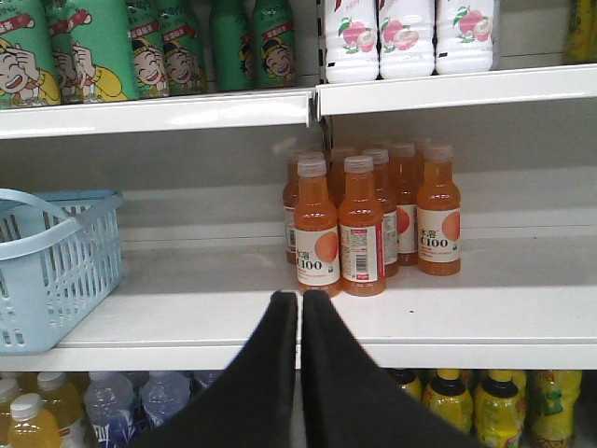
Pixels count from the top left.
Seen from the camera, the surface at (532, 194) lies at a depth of 811 mm.
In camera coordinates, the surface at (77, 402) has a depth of 743 mm.
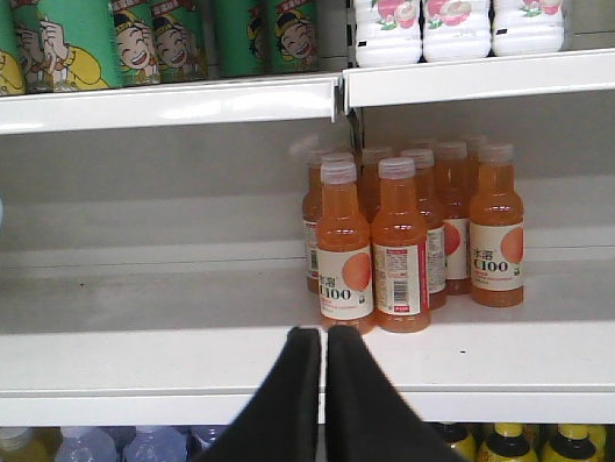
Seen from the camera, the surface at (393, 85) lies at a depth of 455 mm.
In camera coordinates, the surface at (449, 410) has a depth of 540 mm.
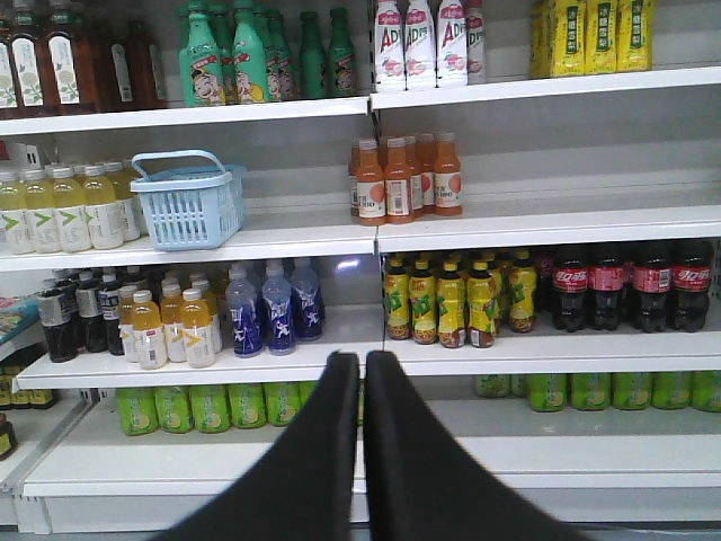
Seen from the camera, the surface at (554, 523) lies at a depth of 60 mm.
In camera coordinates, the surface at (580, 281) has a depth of 1299 mm.
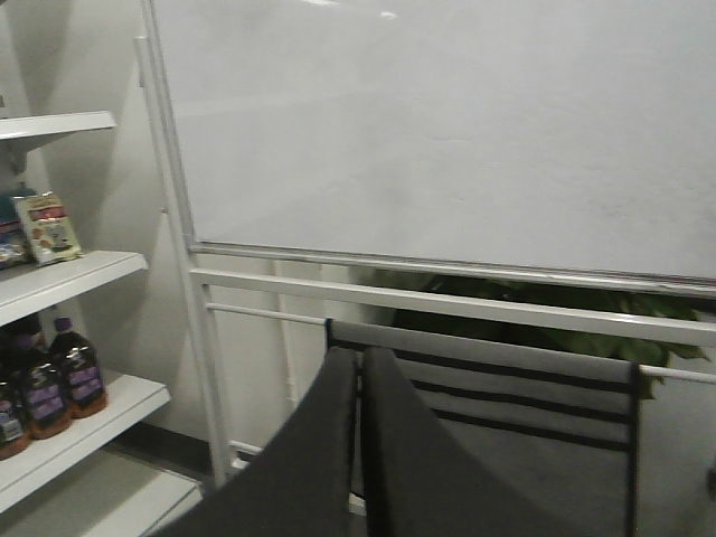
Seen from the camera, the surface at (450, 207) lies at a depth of 675 mm.
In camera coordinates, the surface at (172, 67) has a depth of 796 mm.
